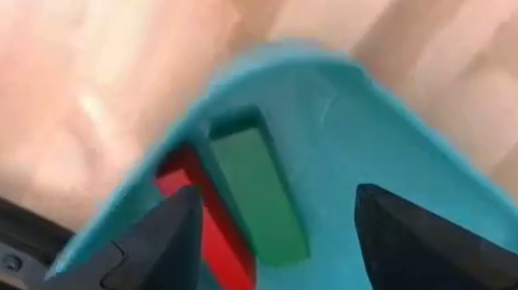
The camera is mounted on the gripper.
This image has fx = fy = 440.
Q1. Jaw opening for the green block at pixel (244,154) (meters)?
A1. Approximately 0.026 m.

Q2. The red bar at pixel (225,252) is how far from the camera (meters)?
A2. The red bar at pixel (225,252) sits about 0.207 m away.

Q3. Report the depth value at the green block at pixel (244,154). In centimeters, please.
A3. It's roughly 19.9 cm from the lens.

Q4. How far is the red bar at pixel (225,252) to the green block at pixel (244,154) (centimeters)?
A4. Just about 4.8 cm.

